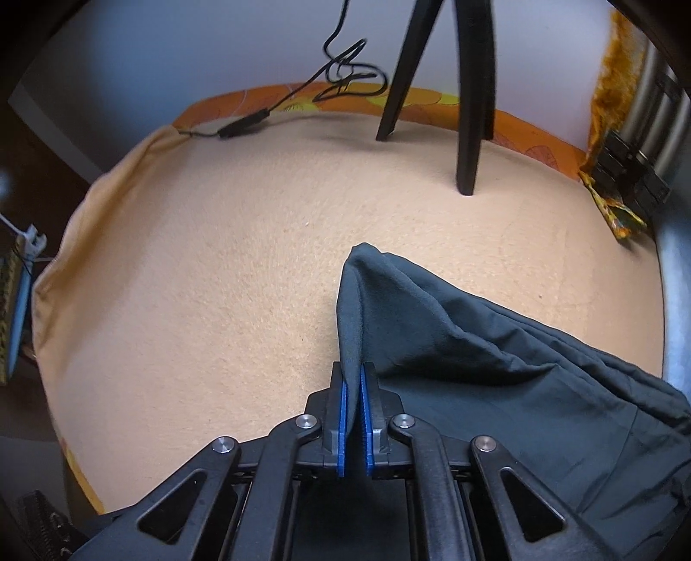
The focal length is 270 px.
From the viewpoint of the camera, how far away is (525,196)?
164 millimetres

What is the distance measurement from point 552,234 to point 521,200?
0.037 metres

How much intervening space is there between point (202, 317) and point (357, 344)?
0.133 metres

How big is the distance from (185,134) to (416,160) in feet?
1.112

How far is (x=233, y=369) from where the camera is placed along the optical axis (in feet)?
0.547

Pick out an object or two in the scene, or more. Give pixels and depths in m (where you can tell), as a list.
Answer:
- black cable [246,123]
- black tripod [471,99]: 0.120 m
- pants [454,328]: 0.125 m
- blanket [216,281]: 0.189 m

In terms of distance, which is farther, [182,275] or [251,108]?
[251,108]

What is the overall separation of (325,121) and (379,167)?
9.8 centimetres

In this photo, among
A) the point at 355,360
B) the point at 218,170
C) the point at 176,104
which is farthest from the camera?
the point at 176,104

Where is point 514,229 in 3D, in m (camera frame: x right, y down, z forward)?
(0.120, -0.047, 0.159)

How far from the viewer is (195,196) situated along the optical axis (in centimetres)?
22.4

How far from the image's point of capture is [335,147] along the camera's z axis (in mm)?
216

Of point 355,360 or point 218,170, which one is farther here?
point 218,170

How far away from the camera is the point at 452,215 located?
0.561 ft

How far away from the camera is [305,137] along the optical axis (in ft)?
0.748

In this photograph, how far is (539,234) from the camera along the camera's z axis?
15.4 cm

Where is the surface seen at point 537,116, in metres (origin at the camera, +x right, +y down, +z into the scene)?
(0.207, -0.195, 0.182)

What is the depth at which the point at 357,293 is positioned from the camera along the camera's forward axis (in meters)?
0.128
